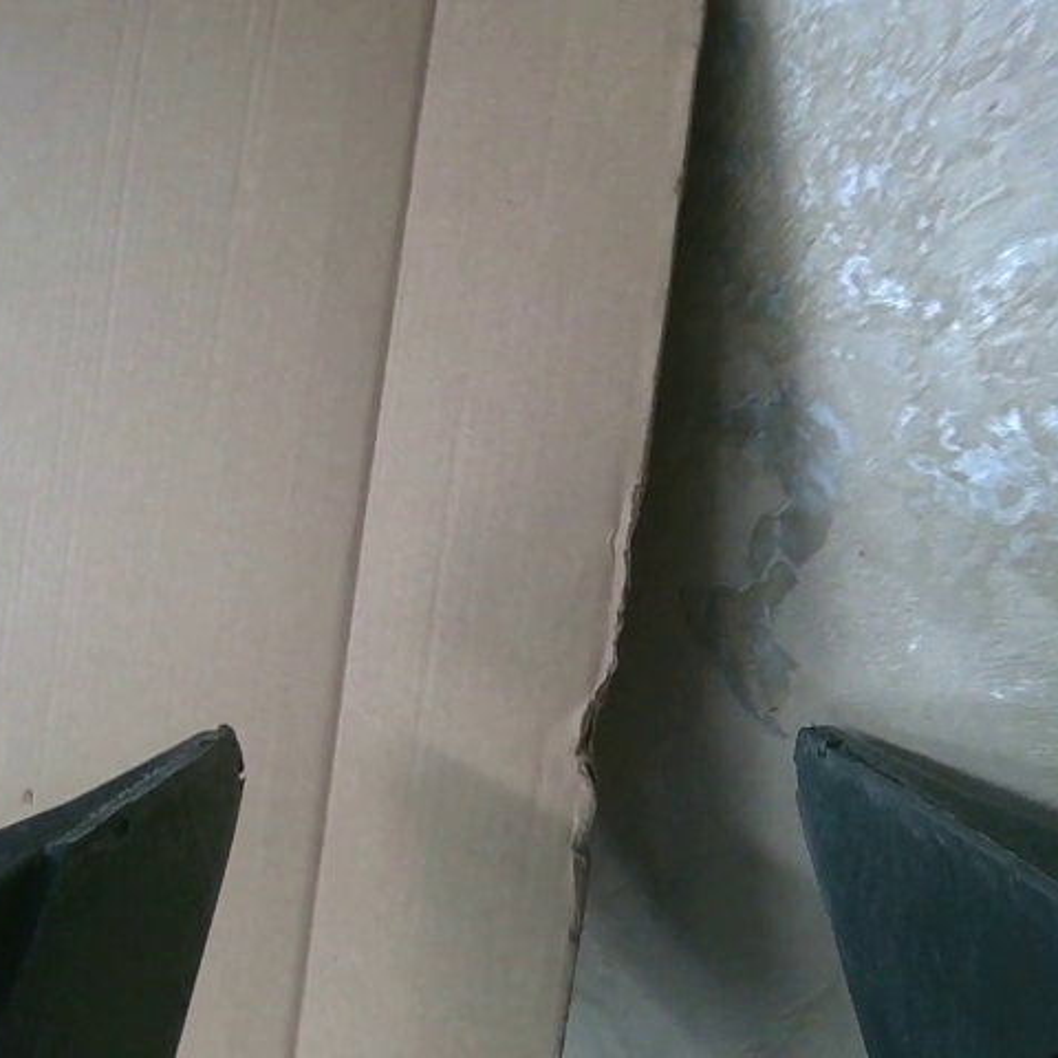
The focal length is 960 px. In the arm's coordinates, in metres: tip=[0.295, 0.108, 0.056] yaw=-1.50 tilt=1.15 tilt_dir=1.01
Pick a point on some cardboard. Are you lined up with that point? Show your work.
Cardboard: at (263, 270)
Going straight down, the gripper lands at: (577, 698)
Error right in the picture ≈ -0.091 m
Error up in the picture ≈ 0.069 m
Picture right, in the arm's axes = (cos(yaw), sin(yaw)) = (cos(-1.50), sin(-1.50)) = (0.071, -0.997)
Picture up, in the arm's axes = (-sin(yaw), cos(yaw)) = (0.997, 0.071)
Move = error right × picture right + error up × picture up = -0.091 × (0.071, -0.997) + 0.069 × (0.997, 0.071) = (0.062, 0.096) m
New position = tip + move = (0.295, 0.108) + (0.062, 0.096) = (0.357, 0.204) m
Length of the move = √(0.062² + 0.096²) = 0.114 m
Lined up (within 0.02 m)? 0.114 ≥ 0.02, so no
